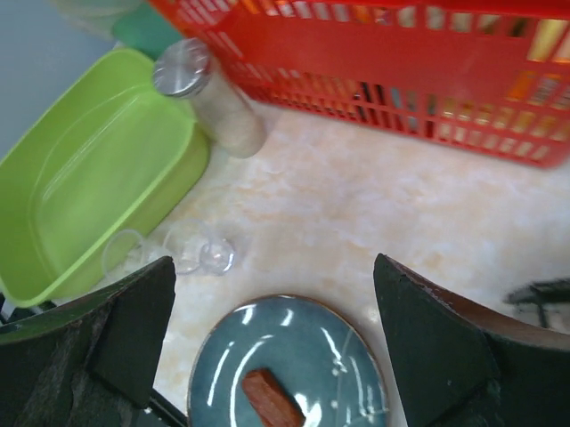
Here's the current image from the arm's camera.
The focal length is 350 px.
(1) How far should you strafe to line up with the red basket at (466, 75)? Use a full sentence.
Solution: The side-to-side move that centers the gripper on the red basket at (466, 75) is 13.6 cm to the right.
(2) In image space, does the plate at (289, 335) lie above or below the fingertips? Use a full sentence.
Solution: The plate at (289, 335) appears below the fingertips in the photo.
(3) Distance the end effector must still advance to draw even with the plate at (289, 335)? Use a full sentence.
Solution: Looking down the gripper's axis, the fingertips are behind the plate at (289, 335) by 6.2 cm.
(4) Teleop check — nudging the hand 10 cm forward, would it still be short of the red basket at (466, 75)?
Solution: Yes.
